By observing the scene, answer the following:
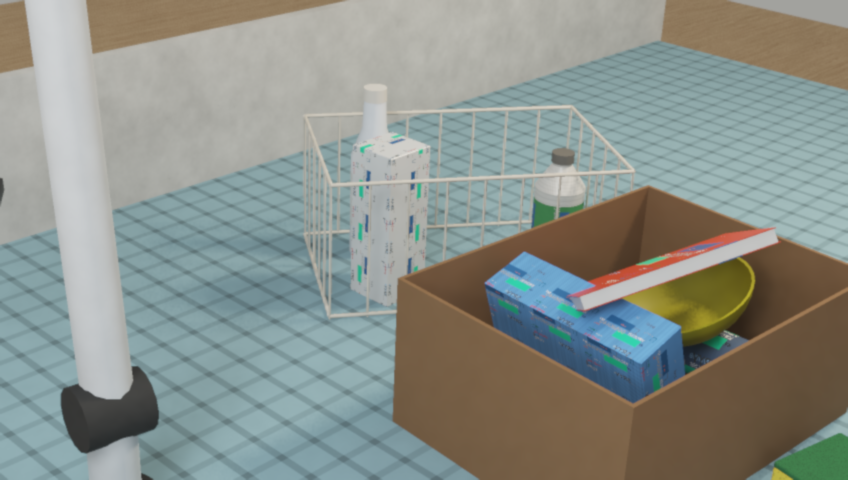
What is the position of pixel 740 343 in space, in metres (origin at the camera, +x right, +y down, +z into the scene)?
(0.335, 0.109, 1.292)

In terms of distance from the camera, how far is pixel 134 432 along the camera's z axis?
106.0 centimetres

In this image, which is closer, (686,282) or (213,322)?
(686,282)

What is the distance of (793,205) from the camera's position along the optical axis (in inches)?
73.38

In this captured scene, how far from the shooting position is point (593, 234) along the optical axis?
141.6 cm

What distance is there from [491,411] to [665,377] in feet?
0.56

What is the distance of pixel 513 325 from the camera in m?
1.27

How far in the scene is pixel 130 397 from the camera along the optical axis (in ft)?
3.44

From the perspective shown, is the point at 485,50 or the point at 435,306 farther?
the point at 485,50

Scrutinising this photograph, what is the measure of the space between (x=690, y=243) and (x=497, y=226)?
0.38 metres

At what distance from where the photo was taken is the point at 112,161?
1.72 m

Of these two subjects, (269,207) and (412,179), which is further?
(269,207)

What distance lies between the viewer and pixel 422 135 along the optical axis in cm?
207.4

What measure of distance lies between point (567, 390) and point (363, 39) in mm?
1062

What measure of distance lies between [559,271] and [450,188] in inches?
24.84

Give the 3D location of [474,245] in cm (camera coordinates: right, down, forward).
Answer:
(7.0, 0.8, 168.9)

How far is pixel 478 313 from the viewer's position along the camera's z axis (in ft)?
4.33
